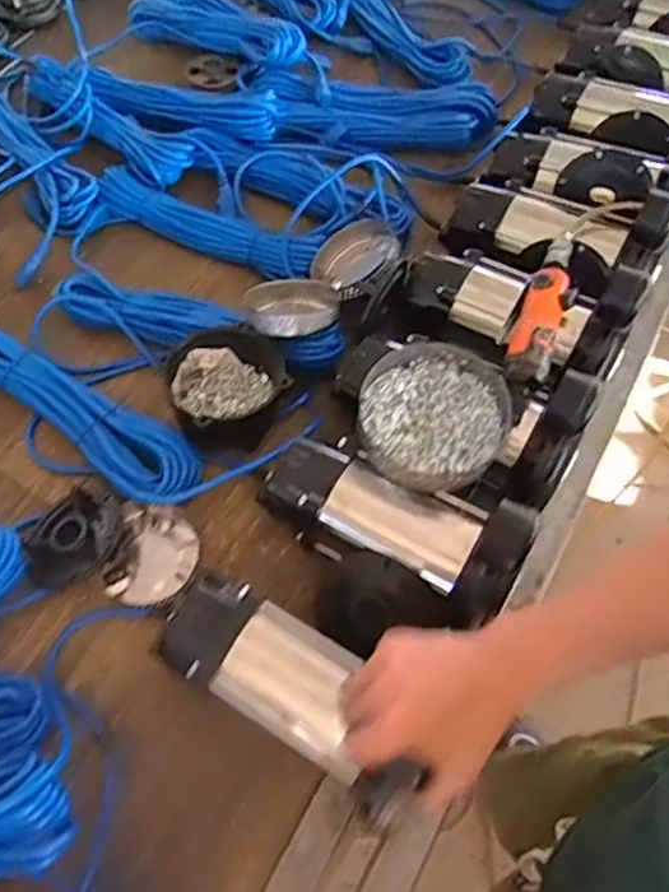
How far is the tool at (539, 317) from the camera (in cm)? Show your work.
Edges: (570, 232), (516, 382)
True size across the view ≈ 16.1 cm
Size in the image = √((570 − 516)² + (382 − 232)²) = 159 px
Focal length ≈ 720 px
Distance = focal length × true size / size in the image = 720 × 16.1 / 159 = 72.9 cm
